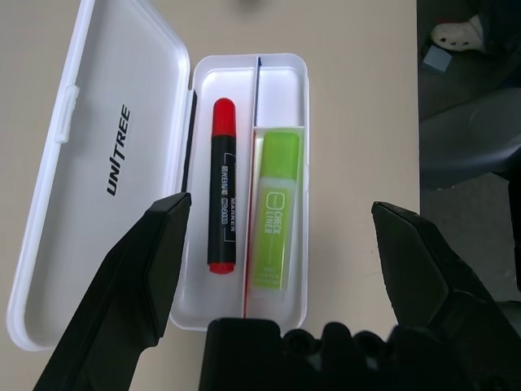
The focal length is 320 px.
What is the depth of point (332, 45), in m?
0.251
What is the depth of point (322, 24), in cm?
25.8
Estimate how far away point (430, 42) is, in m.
1.080
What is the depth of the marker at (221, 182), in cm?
22.5
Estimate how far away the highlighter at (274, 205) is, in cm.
21.1
